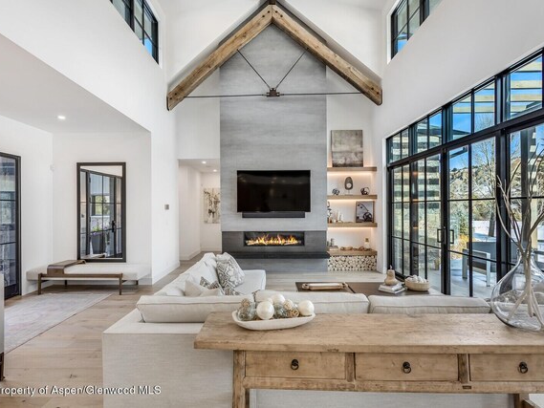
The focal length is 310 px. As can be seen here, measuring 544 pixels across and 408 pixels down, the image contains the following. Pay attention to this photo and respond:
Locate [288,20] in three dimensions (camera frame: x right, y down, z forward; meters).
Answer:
(0.31, -3.55, 6.00)

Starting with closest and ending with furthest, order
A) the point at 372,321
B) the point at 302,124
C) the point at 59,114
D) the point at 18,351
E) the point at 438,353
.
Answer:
the point at 438,353, the point at 372,321, the point at 18,351, the point at 59,114, the point at 302,124

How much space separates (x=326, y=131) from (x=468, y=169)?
10.8 ft

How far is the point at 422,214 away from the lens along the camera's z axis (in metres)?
4.94

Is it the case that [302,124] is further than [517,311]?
Yes

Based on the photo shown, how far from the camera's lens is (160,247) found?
5852 millimetres

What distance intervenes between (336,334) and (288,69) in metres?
6.10

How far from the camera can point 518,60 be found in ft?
9.58

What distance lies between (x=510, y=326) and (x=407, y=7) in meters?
5.60

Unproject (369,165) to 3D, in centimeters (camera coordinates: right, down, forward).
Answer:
(211, -83, 679)

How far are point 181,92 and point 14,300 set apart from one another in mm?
4575

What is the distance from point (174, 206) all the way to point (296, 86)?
3684mm

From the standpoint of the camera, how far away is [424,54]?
457cm

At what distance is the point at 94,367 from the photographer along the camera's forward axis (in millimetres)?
2591

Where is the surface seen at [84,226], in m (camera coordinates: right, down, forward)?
(-3.34, 0.41, 5.39)

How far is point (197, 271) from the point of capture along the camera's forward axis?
3305 mm

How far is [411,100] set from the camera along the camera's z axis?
500 centimetres

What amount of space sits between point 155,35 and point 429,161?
539 centimetres

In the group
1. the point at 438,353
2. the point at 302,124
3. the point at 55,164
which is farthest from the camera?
the point at 302,124

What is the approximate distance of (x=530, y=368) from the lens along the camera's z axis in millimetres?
1405

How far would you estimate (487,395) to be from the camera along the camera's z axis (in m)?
1.71
